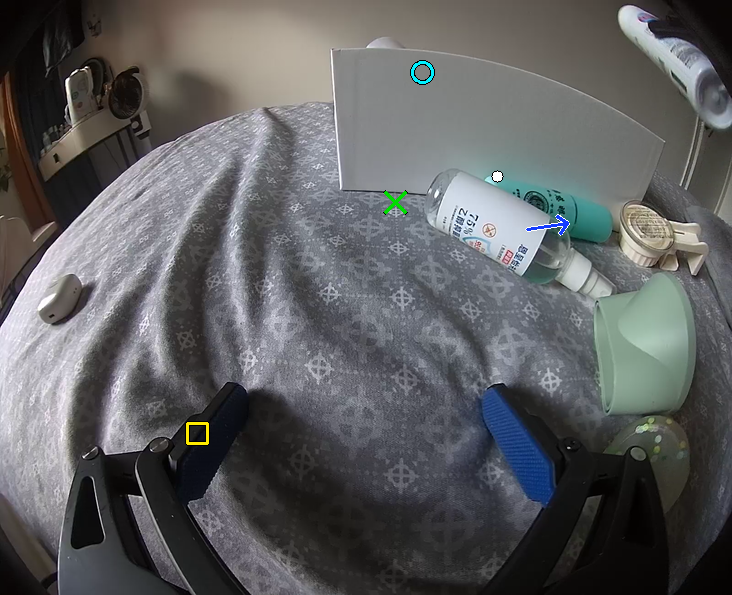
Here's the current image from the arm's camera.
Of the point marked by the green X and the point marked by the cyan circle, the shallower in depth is the point marked by the cyan circle.
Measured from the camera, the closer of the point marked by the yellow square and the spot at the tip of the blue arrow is the point marked by the yellow square.
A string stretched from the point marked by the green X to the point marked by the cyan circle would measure 98mm.
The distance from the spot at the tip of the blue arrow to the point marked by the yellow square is 252mm.
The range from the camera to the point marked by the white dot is 172mm.
